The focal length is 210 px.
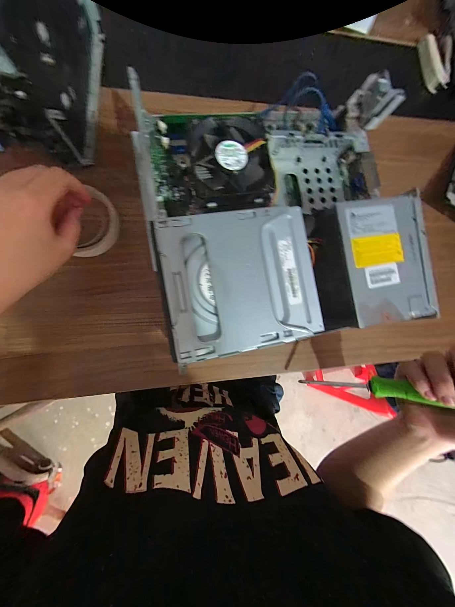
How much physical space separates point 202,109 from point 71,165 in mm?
203

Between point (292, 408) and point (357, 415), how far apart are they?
1.120ft

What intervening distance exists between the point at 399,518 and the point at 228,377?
0.853 feet

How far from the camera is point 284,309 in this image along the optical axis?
0.24m

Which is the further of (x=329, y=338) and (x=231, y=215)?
(x=329, y=338)

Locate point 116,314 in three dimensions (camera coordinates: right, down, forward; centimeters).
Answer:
(-16.1, 1.6, 30.5)

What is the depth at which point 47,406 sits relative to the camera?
920mm

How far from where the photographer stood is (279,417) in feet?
3.57

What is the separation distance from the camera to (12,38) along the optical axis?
0.17 meters

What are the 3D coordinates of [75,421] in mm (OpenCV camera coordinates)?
(-682, 528, 946)

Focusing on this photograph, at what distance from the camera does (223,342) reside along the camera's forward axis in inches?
8.61

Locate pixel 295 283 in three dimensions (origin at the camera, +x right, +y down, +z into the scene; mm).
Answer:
(76, -22, 239)

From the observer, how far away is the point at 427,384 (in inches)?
7.81

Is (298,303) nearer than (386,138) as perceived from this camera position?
Yes

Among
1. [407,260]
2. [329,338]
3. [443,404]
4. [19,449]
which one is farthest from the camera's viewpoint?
[19,449]

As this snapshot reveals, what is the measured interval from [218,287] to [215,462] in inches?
7.24

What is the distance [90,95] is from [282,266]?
13.87 inches

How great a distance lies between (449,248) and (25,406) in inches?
58.91

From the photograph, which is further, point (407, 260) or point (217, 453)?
point (407, 260)

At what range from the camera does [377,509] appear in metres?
0.27

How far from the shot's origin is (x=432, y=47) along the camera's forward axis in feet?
1.26

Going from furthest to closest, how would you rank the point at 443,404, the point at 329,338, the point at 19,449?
the point at 19,449
the point at 329,338
the point at 443,404

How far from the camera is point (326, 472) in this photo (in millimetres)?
303
